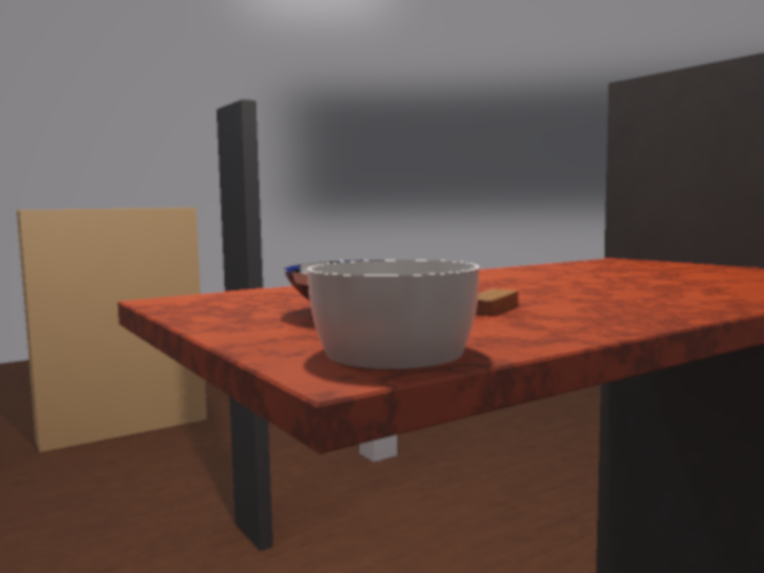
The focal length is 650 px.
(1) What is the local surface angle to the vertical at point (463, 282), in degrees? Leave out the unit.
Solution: 1
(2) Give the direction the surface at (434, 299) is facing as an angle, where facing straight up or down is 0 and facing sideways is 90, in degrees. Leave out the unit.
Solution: 86
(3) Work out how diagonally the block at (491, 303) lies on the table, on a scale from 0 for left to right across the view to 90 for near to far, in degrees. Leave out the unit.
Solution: 60
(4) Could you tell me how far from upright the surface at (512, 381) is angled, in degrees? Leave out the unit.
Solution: 0
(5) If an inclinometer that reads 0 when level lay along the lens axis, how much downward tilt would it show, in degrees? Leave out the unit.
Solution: 7
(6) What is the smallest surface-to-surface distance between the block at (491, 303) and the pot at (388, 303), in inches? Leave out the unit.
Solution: 4.7
